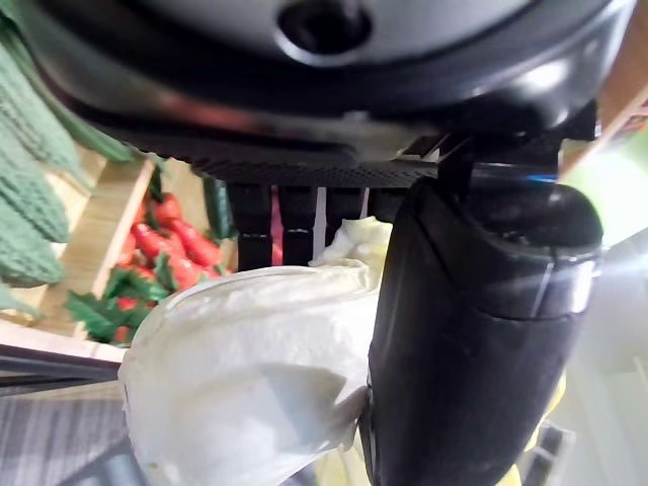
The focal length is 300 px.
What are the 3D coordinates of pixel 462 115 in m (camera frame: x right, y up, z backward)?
(0.019, 0.022, -0.045)

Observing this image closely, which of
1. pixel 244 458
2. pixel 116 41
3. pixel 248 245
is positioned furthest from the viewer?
pixel 248 245

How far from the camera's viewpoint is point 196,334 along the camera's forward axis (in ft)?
0.272

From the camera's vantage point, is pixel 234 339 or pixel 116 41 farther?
pixel 234 339

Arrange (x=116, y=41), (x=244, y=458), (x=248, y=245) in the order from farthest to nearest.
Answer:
(x=248, y=245) > (x=244, y=458) > (x=116, y=41)

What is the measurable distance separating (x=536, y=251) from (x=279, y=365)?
2.57 inches

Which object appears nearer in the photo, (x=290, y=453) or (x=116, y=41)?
(x=116, y=41)

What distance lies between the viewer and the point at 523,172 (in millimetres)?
47

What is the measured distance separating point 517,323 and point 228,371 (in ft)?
0.225

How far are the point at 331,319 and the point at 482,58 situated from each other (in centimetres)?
6.7

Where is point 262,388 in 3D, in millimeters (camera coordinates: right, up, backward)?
(-19, -34, -79)

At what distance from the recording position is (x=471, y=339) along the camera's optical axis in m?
0.045

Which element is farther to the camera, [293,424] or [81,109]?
[293,424]

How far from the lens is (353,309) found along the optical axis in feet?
0.295

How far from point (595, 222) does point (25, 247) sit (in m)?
0.378

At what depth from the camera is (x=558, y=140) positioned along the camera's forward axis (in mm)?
48

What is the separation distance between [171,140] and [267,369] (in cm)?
5.8

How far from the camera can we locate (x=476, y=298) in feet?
0.140

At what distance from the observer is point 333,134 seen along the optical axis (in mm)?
52

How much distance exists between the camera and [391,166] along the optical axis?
0.086m

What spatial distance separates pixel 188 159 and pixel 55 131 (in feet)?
1.079

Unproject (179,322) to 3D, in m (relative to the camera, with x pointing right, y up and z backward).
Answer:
(-0.044, -0.018, -0.085)

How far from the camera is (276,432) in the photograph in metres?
0.078
